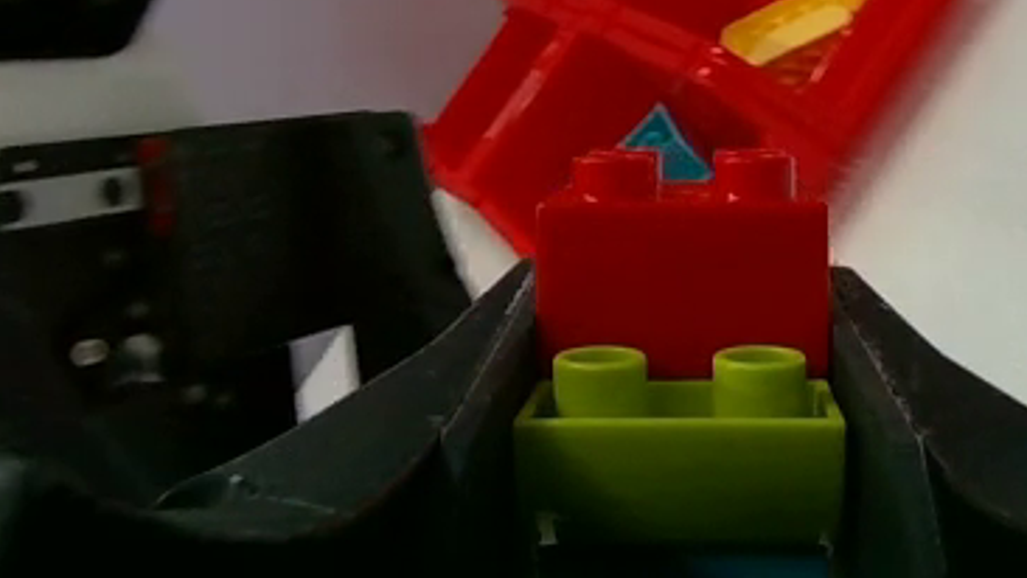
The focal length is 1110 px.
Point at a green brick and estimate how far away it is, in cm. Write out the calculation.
Location: (652, 469)
Endpoints: (517, 446), (843, 446)
Size in the image = 843 - 517 = 326 px
Actual size ≈ 3.1 cm
Depth = focal length * actual size / size in the image = 1110 * 3.1 / 326 = 10.6 cm
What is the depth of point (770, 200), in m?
0.121
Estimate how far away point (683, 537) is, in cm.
10.5
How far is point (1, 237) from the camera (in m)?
0.179
